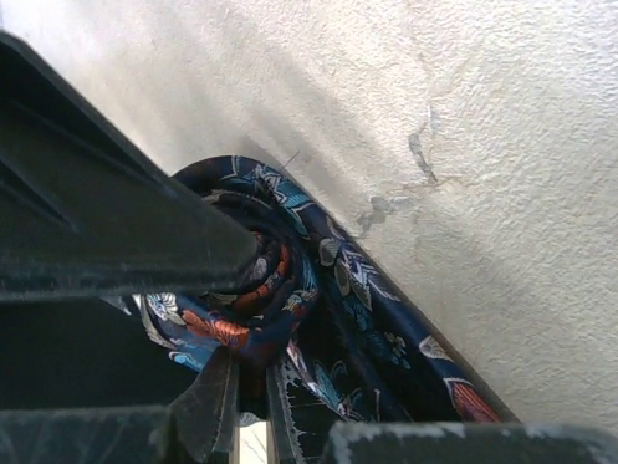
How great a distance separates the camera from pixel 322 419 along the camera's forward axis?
0.09 m

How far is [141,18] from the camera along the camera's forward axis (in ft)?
0.68

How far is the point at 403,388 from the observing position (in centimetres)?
13.1

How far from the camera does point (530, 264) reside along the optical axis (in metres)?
0.10

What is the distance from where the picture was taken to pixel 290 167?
15.7cm

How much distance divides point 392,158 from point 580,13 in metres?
0.05

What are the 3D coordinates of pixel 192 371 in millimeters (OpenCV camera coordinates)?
(-35, 41, 159)

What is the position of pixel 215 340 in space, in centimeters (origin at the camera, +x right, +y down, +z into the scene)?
(-2.4, 2.8, 13.8)

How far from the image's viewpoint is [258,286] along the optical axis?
140 mm

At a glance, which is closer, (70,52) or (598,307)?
(598,307)

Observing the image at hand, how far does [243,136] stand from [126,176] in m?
0.06

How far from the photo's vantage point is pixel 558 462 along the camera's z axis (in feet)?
0.11

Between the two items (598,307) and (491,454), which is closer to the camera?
(491,454)

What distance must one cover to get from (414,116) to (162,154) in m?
0.15

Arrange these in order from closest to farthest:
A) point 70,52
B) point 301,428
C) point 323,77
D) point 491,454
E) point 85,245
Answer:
point 491,454 < point 301,428 < point 85,245 < point 323,77 < point 70,52

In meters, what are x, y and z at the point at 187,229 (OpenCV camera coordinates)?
(-0.026, -0.001, 0.114)

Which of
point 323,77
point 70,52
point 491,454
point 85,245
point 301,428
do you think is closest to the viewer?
point 491,454

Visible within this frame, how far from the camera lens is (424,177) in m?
0.12

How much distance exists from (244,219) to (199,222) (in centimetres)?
3.6

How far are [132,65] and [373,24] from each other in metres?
0.15

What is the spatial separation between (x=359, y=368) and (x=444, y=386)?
0.081 ft

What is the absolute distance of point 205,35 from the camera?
172 mm

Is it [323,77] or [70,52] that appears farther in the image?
[70,52]
